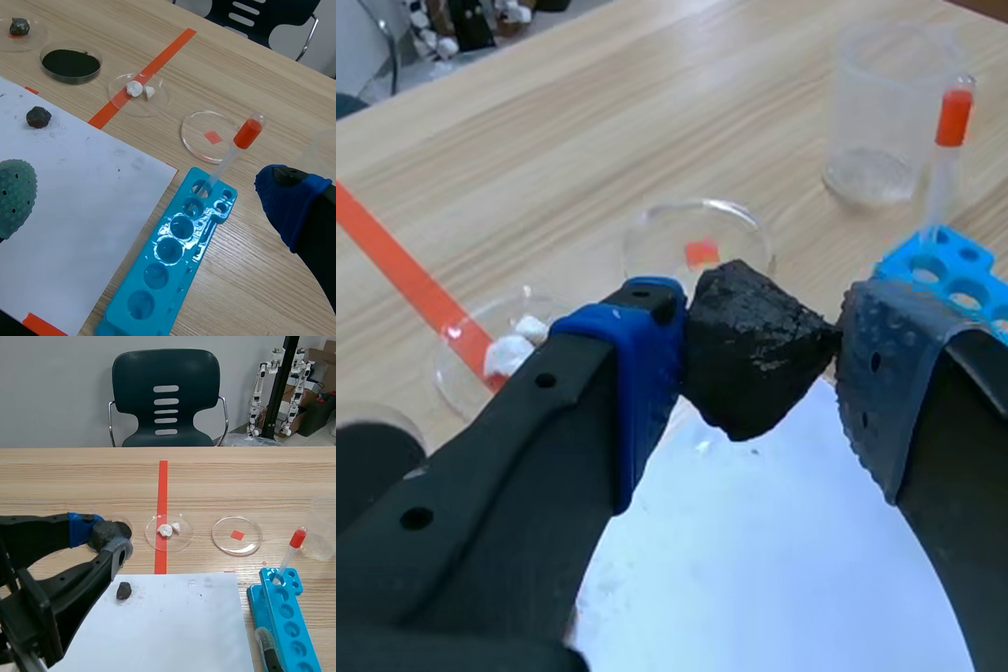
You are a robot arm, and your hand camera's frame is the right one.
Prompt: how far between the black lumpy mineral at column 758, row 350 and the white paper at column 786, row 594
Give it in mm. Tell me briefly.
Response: It's about 217 mm.

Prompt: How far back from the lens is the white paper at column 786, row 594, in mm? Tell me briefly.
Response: Estimated at 322 mm.

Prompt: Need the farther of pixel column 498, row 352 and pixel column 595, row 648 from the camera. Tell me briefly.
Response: Pixel column 498, row 352 is deeper.

